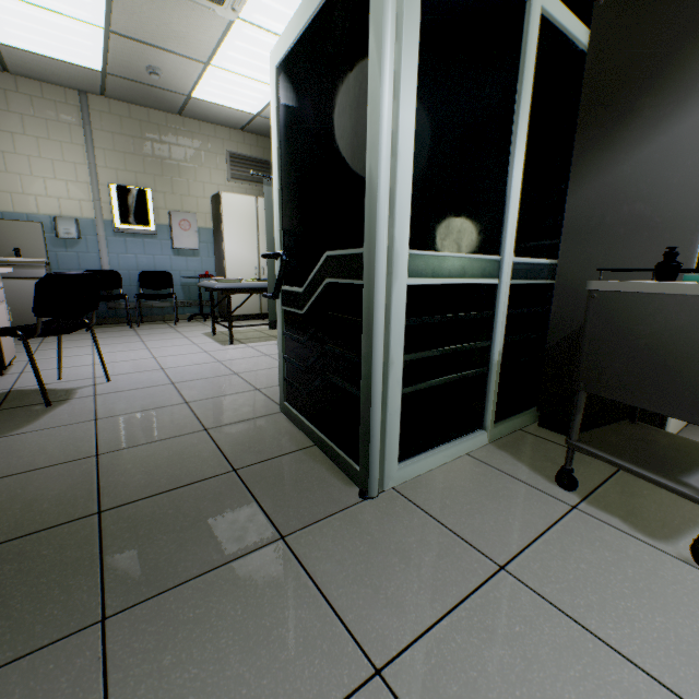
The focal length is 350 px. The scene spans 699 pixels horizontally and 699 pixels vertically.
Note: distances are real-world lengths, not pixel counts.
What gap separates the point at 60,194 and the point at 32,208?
40 centimetres

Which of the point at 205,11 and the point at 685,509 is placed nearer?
the point at 685,509

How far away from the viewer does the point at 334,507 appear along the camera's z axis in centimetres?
134

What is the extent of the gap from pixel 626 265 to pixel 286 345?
1.76 metres

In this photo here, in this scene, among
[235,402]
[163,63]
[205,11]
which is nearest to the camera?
[235,402]

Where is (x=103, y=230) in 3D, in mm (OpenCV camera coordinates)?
(-3735, -1797, 5301)

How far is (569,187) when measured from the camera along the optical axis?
5.89 ft

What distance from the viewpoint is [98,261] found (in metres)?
5.38

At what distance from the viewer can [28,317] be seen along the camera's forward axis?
15.1ft

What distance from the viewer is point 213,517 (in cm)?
128

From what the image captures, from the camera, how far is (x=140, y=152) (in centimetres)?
543

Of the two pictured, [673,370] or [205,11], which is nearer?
[673,370]

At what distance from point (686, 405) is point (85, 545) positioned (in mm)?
1954

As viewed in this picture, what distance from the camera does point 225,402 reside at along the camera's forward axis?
238 centimetres

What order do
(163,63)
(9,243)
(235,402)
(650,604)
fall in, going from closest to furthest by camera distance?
1. (650,604)
2. (235,402)
3. (163,63)
4. (9,243)

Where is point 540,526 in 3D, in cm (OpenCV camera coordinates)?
(68, 64, 126)

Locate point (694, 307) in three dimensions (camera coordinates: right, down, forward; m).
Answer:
(1.03, -0.13, 1.04)

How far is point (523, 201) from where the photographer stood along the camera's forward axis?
170 cm

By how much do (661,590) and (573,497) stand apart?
43 cm

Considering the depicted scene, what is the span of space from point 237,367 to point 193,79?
402cm

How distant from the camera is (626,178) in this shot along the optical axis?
1.61 metres

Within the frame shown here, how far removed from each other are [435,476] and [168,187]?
20.5ft

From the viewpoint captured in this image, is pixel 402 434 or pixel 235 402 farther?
pixel 235 402
